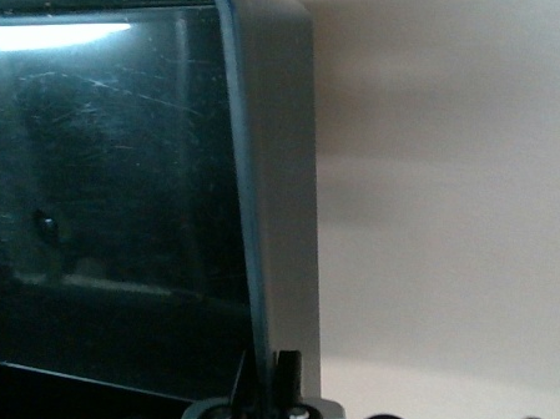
Query: Depth to pixel column 141, row 329, please. Round it. Reply in plain English.
Result: Along the camera's viewing axis, pixel column 141, row 329 is 28 centimeters out.
Query: I need to know which is nearer the camera, pixel column 203, row 378 or the point at column 277, row 272. Reply in plain English.
Result: From the camera's viewpoint, the closer of pixel column 203, row 378 and the point at column 277, row 272 is the point at column 277, row 272.
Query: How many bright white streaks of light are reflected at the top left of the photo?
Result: There is one bright white streak.
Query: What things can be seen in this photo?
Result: A scratched, glossy dark panel with a grey frame, a plain pale surface, and part of a dark gripper at the bottom edge.
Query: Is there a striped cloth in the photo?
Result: No, there isn't.
